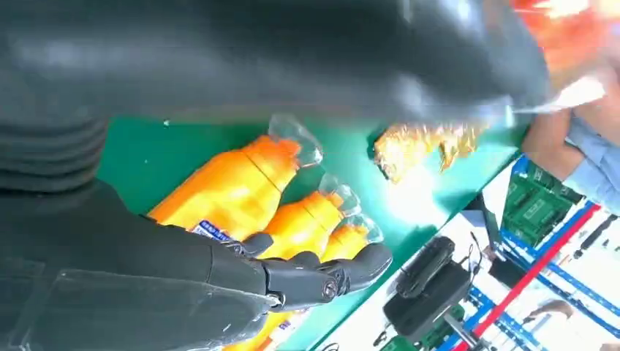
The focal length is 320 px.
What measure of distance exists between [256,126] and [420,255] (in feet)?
2.13

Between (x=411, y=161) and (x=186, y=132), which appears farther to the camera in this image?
(x=411, y=161)

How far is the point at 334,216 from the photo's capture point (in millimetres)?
376

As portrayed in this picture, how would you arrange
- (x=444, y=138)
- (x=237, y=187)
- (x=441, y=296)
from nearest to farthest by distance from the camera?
(x=237, y=187) < (x=444, y=138) < (x=441, y=296)

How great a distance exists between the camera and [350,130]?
0.39 m

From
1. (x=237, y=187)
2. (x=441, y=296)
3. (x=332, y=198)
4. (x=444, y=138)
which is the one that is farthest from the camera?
(x=441, y=296)

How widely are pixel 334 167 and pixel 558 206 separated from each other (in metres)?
2.69

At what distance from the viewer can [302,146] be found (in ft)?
0.96

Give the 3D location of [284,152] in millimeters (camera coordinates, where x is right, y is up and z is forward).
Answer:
(-24, 23, 285)

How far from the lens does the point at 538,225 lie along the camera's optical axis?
2.36 meters

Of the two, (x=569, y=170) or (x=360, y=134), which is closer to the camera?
(x=360, y=134)

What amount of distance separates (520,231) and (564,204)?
371mm

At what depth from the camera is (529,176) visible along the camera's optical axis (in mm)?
2602

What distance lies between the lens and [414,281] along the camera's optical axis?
0.78 metres

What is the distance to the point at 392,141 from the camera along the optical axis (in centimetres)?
43.8

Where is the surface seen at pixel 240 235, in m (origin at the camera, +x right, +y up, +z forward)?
(-0.061, -0.050, 0.278)

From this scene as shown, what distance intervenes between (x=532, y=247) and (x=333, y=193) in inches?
102.12

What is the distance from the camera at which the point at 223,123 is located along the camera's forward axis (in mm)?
286

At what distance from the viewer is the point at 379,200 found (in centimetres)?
53.5

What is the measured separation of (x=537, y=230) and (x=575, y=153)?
2065 millimetres

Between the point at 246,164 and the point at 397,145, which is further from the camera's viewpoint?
the point at 397,145

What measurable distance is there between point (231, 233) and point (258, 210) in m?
0.03

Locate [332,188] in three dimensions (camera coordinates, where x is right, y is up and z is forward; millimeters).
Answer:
(26, -13, 379)
